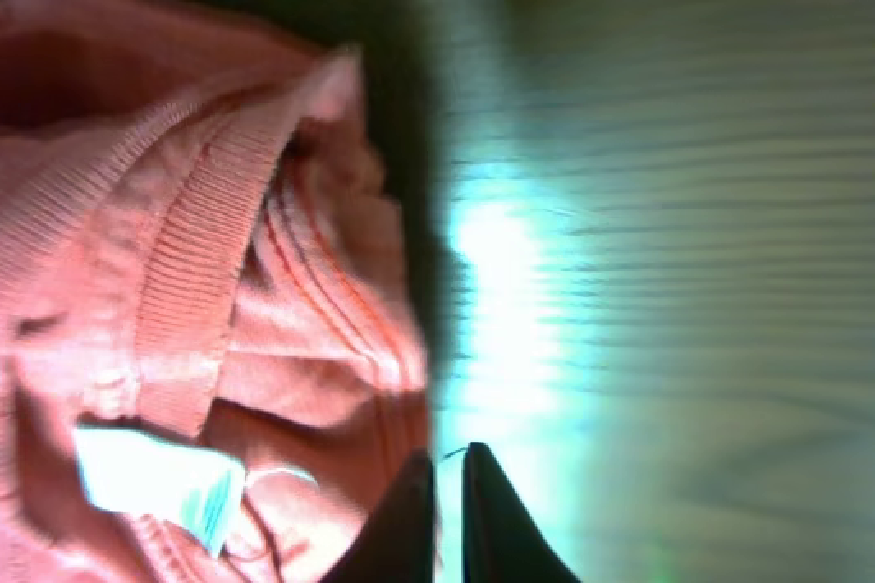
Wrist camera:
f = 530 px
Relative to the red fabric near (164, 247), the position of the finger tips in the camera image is lower.
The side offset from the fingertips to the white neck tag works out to 6.6 centimetres to the left.
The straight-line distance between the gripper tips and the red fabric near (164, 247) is 6.2 centimetres.
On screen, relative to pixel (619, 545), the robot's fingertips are higher.
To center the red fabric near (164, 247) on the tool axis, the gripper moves 4.5 centimetres to the left and 4.2 centimetres up.
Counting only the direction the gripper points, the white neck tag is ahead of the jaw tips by 1.9 centimetres.
